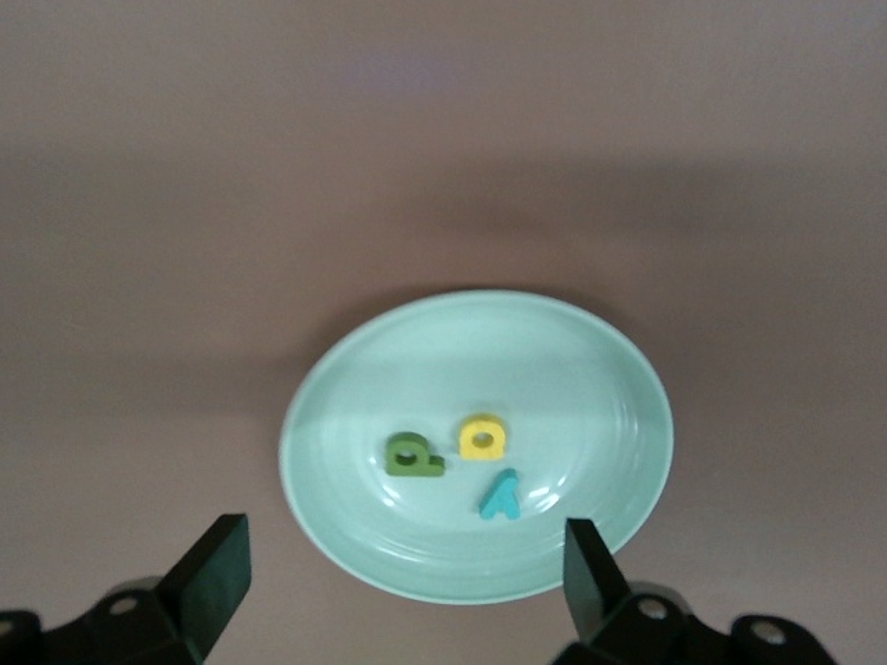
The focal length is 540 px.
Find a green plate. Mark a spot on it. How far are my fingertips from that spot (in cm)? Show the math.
Where the fingertips would meet: at (411, 529), depth ≈ 16.4 cm
Green plate: at (596, 360), depth ≈ 26.7 cm
Ahead = object depth - fingertip depth = 26.7 - 16.4 = 10.3 cm
Right of the fingertips ≈ 8.5 cm
Down from the fingertips ≈ -4.7 cm
Distance = √(ahead² + right² + down²) = √(10.3² + 8.5² + (-4.7)²) = 14.2 cm
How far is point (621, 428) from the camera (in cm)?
28.5
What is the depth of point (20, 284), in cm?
24.5
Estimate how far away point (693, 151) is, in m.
0.234
